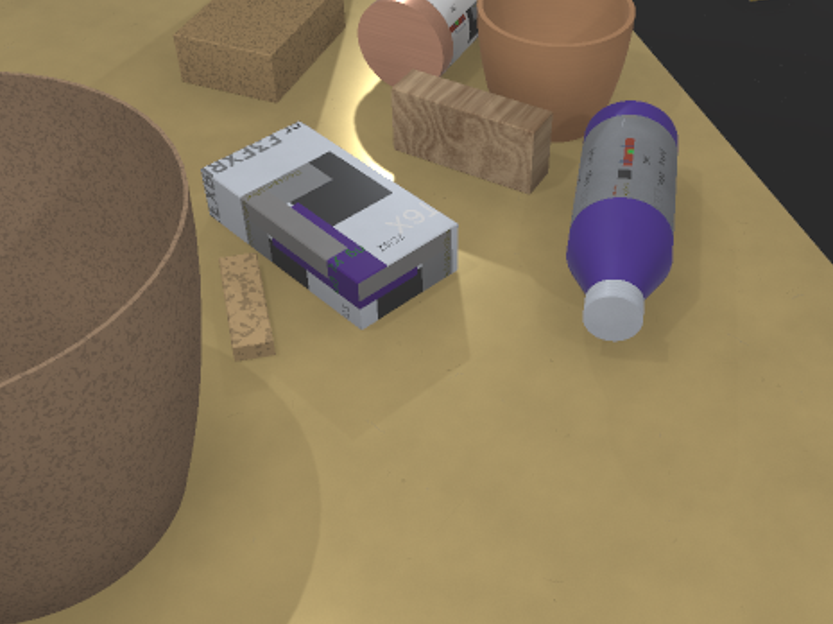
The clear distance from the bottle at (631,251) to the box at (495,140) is 20 mm.
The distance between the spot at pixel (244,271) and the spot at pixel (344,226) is 60 mm.
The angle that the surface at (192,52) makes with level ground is 90°.
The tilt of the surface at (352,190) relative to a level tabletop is 0°.
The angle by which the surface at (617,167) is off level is 14°.
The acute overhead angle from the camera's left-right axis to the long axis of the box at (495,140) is 30°.
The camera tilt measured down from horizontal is 43°.
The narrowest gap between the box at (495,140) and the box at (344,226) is 52 mm.
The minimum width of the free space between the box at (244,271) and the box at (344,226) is 7 mm.
